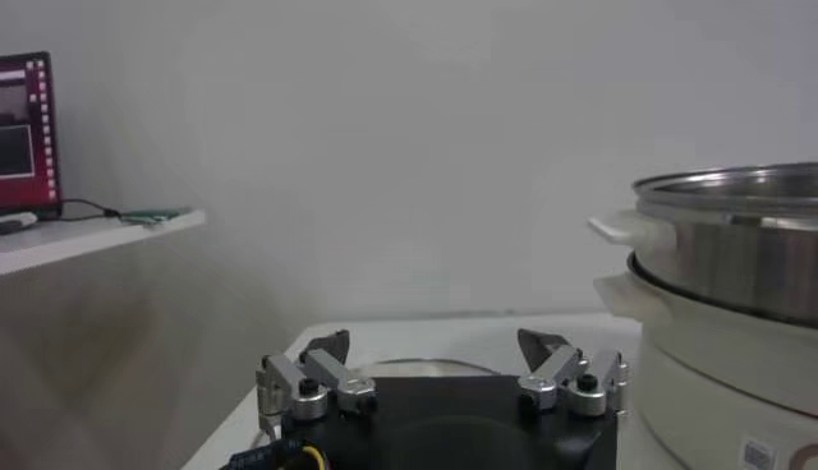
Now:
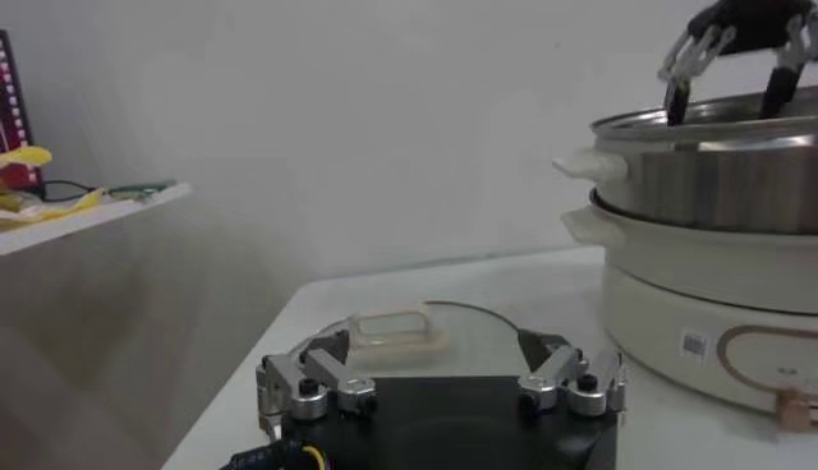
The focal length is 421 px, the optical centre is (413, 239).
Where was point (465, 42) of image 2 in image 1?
[498, 90]
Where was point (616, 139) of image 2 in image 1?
[662, 204]
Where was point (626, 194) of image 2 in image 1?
[673, 266]
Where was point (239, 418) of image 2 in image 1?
out of view
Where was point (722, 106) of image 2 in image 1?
[778, 173]
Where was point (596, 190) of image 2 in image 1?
[635, 257]
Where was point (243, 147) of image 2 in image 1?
[263, 179]
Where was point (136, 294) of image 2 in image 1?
[139, 320]
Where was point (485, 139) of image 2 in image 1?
[511, 189]
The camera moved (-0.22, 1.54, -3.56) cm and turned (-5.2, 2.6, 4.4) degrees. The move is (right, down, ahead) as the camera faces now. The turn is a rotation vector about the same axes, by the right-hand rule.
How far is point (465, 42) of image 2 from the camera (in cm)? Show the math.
In image 1: (498, 90)
Lens distortion: small
With the camera's turn undone = (498, 90) rotated by (5.2, -2.6, -4.4) degrees = (468, 41)
Shift in x = 468 - 465 = 3 px, too small to triangulate
Depth by eye ≈ 63.6 cm
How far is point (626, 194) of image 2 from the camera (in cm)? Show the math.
In image 1: (673, 266)
Lens distortion: small
With the camera's turn undone = (673, 266) rotated by (5.2, -2.6, -4.4) degrees = (647, 209)
Shift in x = 647 - 626 = 21 px
Pixels from centre = 647 - 413 = 234 px
Depth = (focal length × move right - pixels from centre × move ahead) / shift = (421 × (-0.22) - 234 × (-3.56)) / 21 = (-92.62 - (-833.04)) / 21 = 740.42 / 21 = 35.3 cm
